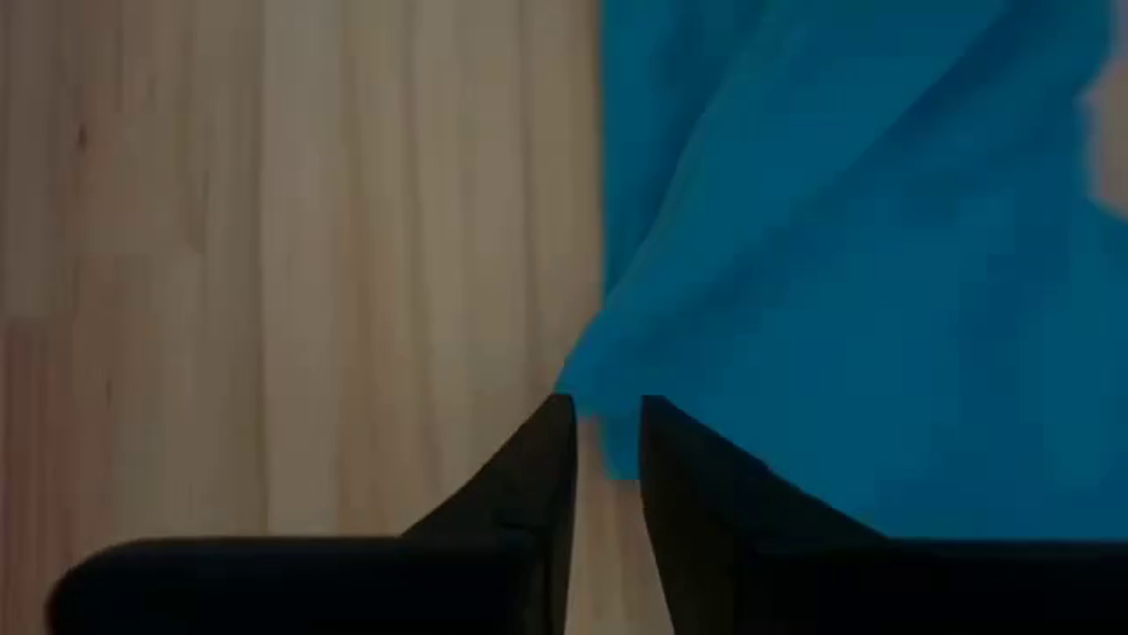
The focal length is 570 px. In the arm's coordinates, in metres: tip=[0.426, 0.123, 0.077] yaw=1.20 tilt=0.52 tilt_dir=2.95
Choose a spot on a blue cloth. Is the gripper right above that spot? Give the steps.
Blue cloth: at (868, 306)
Going straight down, the gripper lands at: (626, 420)
Error right in the image: about 0.077 m
Error up in the image: about 0.034 m
Image right, in the arm's axes = (cos(yaw), sin(yaw)) = (cos(1.20), sin(1.20)) = (0.362, 0.932)
Image up, in the arm's axes = (-sin(yaw), cos(yaw)) = (-0.932, 0.362)
Move = error right * image right + error up * image up = 0.077 * (0.362, 0.932) + 0.034 * (-0.932, 0.362) = (-0.004, 0.084) m
New position = tip + move = (0.426, 0.123) + (-0.004, 0.084) = (0.422, 0.207) m
Length of the move = sqrt((-0.004)^2 + 0.084^2) = 0.084 m
Lined up (within 0.02 m)? 0.084 >= 0.02, so no
